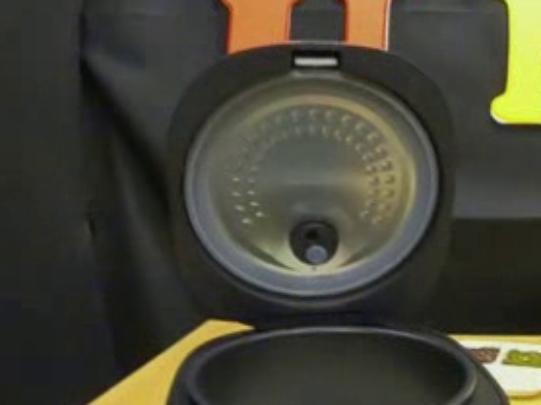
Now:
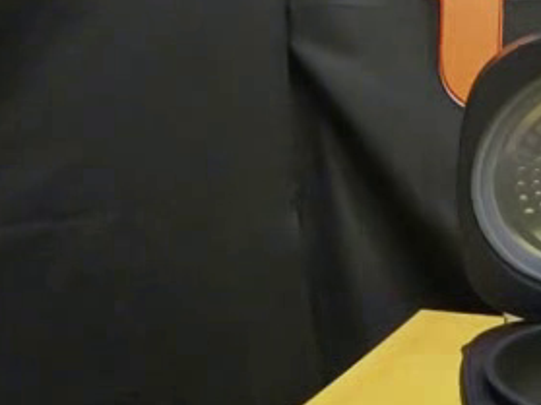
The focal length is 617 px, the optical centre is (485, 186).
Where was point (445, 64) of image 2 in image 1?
hidden
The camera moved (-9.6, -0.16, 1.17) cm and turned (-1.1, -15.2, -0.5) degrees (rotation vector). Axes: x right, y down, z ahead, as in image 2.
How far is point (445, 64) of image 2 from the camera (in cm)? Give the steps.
Same point in image 1: hidden, so can't triangulate
Depth ≈ 102.0 cm
